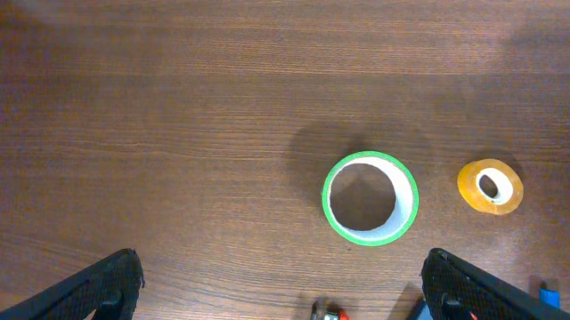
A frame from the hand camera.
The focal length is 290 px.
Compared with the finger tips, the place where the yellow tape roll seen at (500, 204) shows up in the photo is higher.
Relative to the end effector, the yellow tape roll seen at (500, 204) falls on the right.
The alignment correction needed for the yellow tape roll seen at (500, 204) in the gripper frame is 21.8 cm right and 9.6 cm down.
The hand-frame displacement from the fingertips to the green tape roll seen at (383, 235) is 9.3 cm right, 11.2 cm down and 14.4 cm forward.
